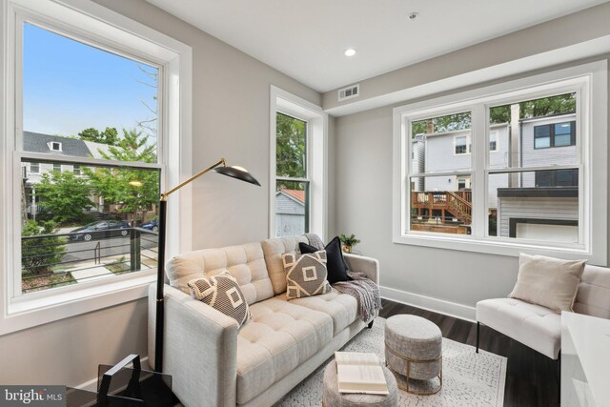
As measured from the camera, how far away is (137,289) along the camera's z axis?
6.47 feet

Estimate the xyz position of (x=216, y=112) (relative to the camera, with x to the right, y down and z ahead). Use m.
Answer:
(-0.81, -0.84, 2.47)

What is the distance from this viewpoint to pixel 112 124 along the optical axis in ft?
6.68

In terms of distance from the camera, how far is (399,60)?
2.88 metres

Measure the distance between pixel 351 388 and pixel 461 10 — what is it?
2.74 m

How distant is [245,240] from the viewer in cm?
275

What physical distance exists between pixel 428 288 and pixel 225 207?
254cm

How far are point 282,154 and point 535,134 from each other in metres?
2.73

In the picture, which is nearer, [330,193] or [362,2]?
[362,2]

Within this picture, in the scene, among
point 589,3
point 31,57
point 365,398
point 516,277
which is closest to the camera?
point 365,398

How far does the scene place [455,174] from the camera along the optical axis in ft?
10.4

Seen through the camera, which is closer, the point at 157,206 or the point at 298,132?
the point at 157,206

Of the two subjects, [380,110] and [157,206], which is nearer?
[157,206]

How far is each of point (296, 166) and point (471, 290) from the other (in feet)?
8.34

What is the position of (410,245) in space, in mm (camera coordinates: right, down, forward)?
(1326, 528, 3363)

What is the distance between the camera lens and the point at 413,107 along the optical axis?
3318 mm

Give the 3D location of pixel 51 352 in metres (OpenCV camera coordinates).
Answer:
(-1.54, 0.90, 1.62)

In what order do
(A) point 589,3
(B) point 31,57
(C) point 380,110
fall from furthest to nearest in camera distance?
(C) point 380,110
(A) point 589,3
(B) point 31,57

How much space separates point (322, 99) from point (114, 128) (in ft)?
8.42

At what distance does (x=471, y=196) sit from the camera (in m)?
3.05

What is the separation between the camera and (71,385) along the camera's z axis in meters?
1.69

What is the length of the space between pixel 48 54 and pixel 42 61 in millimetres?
62

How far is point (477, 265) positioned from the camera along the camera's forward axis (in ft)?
9.48
